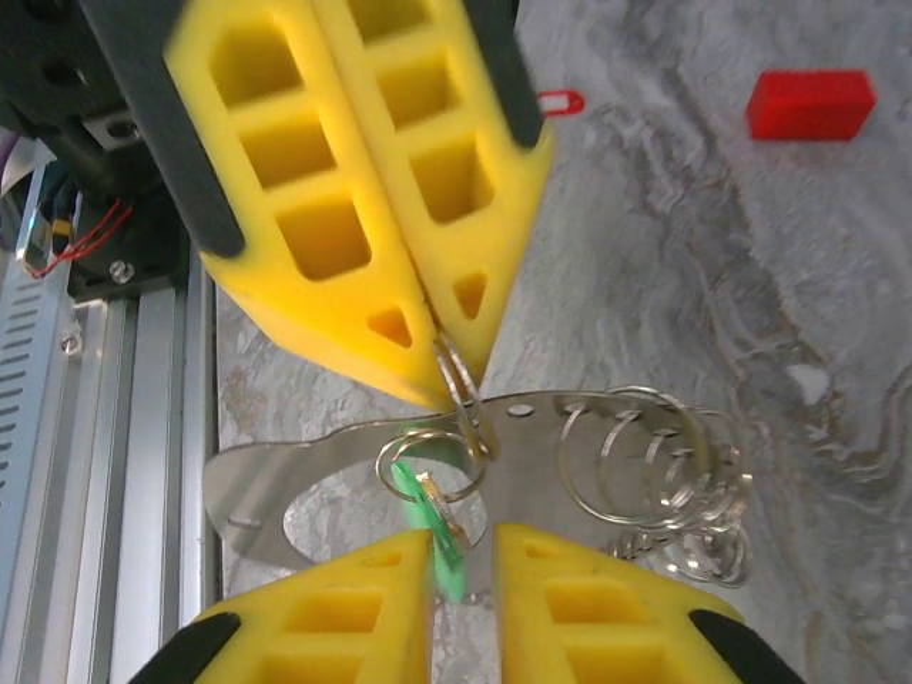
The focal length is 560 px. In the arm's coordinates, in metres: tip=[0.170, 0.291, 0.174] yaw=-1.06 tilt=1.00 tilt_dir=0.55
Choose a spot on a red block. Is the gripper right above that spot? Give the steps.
Red block: at (795, 106)
Where the gripper would land: (489, 633)
Offset right in the image ≈ 0.194 m
Offset up in the image ≈ 0.272 m
Image right, in the arm's axes = (cos(yaw), sin(yaw)) = (cos(-1.06), sin(-1.06)) = (0.489, -0.872)
Image up, in the arm's axes = (-sin(yaw), cos(yaw)) = (0.872, 0.489)
Move = offset right × image right + offset up × image up = 0.194 × (0.489, -0.872) + 0.272 × (0.872, 0.489) = (0.332, -0.036) m
Target = tip + move = (0.170, 0.291) + (0.332, -0.036) = (0.502, 0.255) m
Distance to move = √(0.332² + (-0.036)²) = 0.334 m
Lined up (within 0.02 m)? 0.334 ≥ 0.02, so no
